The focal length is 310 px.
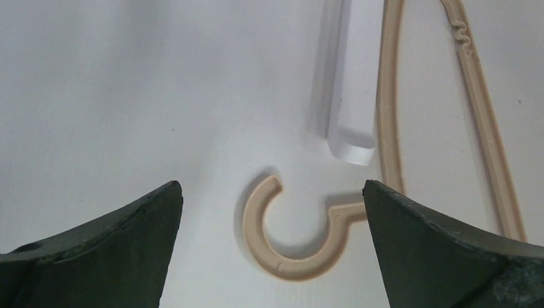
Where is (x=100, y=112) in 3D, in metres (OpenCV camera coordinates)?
(-0.119, -0.029, 0.216)

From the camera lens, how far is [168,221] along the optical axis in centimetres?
13.1

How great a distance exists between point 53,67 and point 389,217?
0.775ft

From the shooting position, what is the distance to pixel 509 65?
0.959 ft

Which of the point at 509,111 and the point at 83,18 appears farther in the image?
the point at 509,111

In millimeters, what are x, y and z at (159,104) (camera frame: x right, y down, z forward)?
(-81, -35, 224)

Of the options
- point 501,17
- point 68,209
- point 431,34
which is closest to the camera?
point 68,209

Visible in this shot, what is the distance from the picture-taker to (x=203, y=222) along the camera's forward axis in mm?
215

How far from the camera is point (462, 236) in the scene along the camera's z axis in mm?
81

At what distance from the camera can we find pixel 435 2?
290 millimetres

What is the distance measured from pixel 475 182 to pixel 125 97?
11.35 inches

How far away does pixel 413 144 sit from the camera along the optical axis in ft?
0.841

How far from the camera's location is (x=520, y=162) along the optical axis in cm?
27.3

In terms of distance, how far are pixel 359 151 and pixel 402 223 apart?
12.0 centimetres

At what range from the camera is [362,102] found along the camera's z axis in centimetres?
23.4

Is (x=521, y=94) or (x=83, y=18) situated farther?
(x=521, y=94)

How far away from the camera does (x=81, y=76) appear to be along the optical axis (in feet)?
0.715

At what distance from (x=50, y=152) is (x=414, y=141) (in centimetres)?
27.1

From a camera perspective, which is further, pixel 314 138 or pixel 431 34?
pixel 431 34

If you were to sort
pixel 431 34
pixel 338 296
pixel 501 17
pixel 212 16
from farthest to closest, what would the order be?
pixel 501 17
pixel 431 34
pixel 212 16
pixel 338 296

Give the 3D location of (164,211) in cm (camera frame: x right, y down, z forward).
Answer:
(-4.3, 2.3, 12.6)

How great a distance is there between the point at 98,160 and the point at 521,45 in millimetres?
393

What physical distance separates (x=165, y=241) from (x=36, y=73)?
172mm
